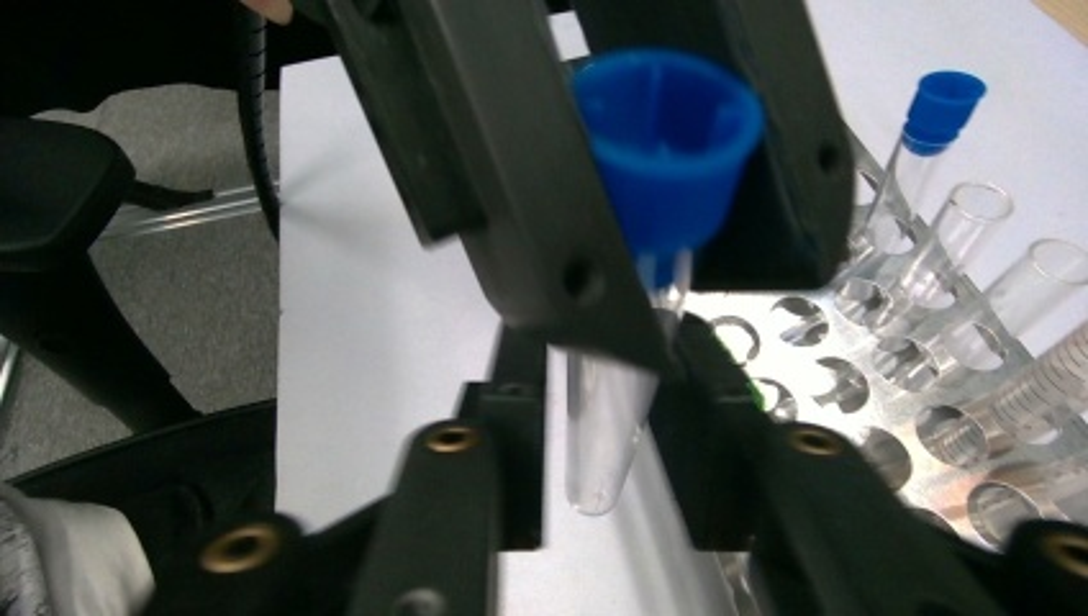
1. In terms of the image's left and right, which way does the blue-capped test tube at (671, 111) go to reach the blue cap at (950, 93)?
right
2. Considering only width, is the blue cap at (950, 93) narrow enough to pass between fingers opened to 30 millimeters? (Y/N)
Y
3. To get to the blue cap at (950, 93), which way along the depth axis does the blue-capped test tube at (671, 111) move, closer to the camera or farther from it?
farther
